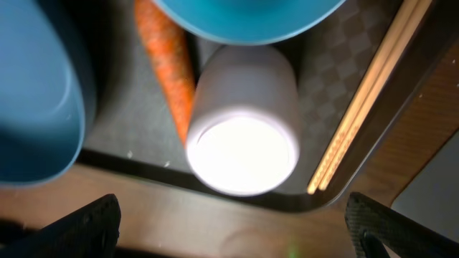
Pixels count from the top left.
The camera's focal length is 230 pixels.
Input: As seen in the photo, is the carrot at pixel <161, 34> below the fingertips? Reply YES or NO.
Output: NO
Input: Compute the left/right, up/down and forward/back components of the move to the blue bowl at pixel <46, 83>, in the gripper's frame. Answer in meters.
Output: left by 0.155, up by 0.024, forward by 0.122
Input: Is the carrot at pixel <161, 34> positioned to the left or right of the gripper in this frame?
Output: left
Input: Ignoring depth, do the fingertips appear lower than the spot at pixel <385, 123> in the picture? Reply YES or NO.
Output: YES
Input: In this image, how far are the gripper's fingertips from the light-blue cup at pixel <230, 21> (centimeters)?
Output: 10.2
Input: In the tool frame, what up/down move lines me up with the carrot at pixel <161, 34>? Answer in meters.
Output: up by 0.064
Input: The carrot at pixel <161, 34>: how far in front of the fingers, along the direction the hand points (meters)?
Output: 0.082
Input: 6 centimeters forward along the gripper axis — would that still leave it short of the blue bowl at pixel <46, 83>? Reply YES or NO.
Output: YES
